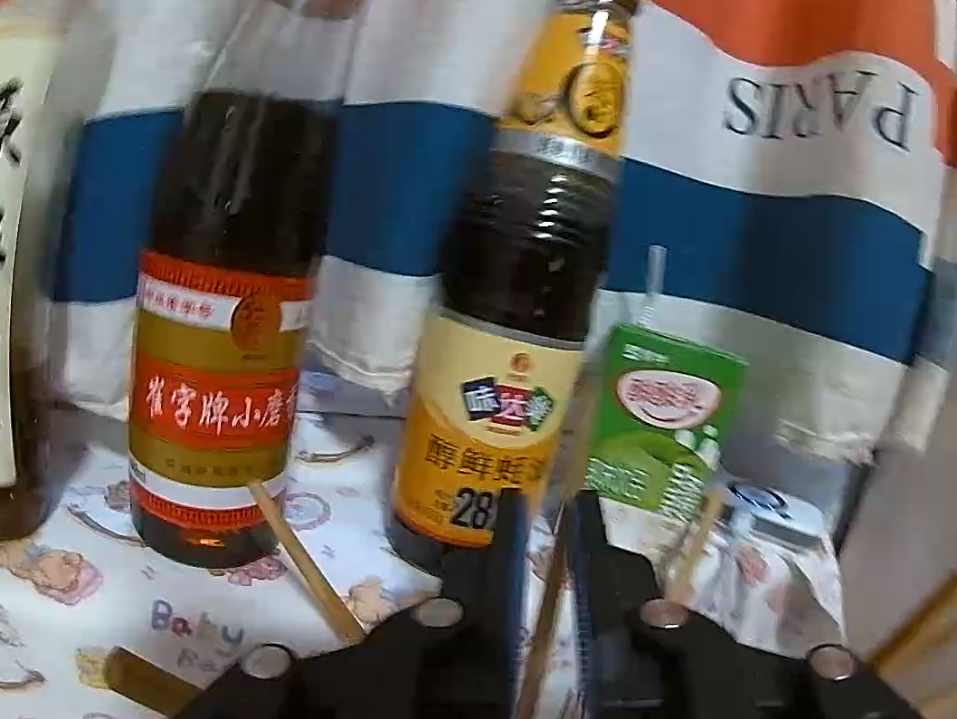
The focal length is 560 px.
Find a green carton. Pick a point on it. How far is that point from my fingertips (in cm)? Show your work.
Where the fingertips would meet: at (539, 506), depth ≈ 13.1 cm
Green carton: at (668, 391), depth ≈ 24.7 cm
Forward = object depth - fingertip depth = 24.7 - 13.1 = 11.6 cm
Right of the fingertips ≈ 5.8 cm
Down from the fingertips ≈ -2.1 cm
Straight-line distance = √(forward² + right² + down²) = √(11.6² + 5.8² + (-2.1)²) = 13.1 cm
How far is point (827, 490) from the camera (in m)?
0.357
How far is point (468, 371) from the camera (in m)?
0.185
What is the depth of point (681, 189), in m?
0.268
